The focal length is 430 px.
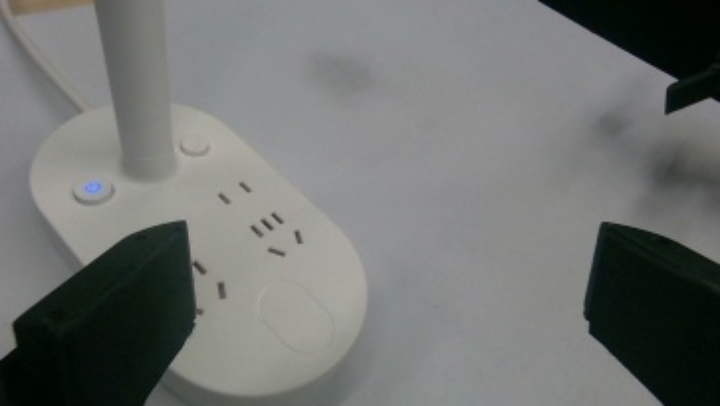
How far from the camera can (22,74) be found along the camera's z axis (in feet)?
0.856

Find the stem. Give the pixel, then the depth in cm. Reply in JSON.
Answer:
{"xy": [139, 70], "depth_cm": 15.7}

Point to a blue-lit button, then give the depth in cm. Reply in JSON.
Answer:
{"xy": [92, 187], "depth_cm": 18.7}

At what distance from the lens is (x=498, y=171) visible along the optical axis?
32.8cm

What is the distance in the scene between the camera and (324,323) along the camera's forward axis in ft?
0.587

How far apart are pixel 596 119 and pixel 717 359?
1.330ft

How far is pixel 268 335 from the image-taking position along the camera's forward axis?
16.9 cm

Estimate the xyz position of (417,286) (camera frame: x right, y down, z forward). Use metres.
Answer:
(0.032, 0.047, 0.243)

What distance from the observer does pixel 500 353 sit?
23.0cm

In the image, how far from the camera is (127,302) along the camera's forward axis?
0.223 ft

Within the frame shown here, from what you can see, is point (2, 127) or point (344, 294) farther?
point (2, 127)

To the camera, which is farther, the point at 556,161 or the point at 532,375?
the point at 556,161

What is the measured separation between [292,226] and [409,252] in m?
0.082

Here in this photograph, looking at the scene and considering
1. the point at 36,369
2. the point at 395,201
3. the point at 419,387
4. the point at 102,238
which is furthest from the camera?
the point at 395,201

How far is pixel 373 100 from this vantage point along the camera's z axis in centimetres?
34.4

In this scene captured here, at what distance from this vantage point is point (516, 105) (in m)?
0.396

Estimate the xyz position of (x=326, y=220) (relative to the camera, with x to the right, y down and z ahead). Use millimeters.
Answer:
(-17, 9, 214)

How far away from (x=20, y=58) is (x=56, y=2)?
0.349 feet

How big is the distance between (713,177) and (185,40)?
1.583 ft
